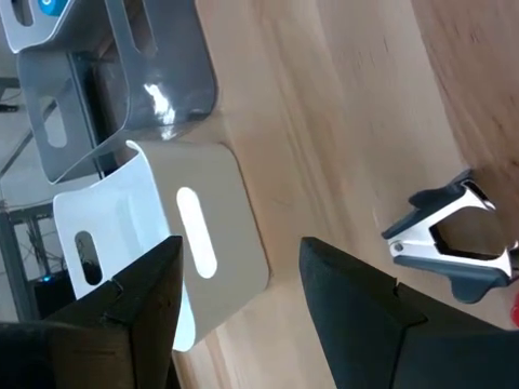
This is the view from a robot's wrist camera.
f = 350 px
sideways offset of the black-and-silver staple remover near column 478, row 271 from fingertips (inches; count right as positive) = +3.9
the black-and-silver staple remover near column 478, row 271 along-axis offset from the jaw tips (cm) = 2.8
